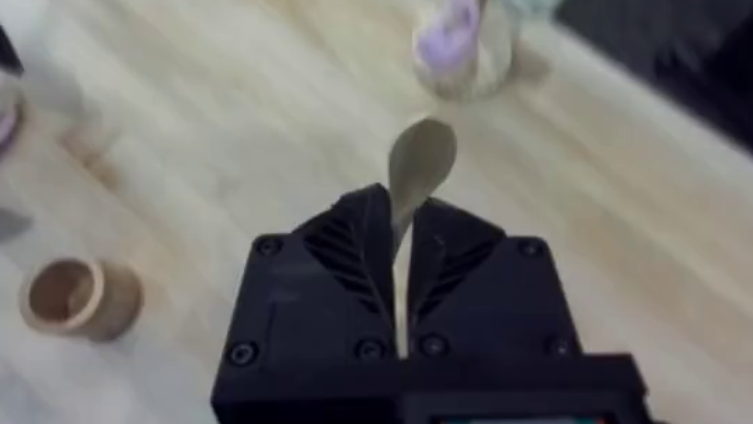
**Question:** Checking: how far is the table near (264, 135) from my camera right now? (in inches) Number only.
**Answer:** 18.8

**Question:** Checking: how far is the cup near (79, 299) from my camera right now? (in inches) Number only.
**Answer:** 15.3

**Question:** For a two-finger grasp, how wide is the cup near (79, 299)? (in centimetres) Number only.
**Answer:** 5.6

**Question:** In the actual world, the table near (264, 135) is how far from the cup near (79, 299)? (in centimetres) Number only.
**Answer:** 19.7

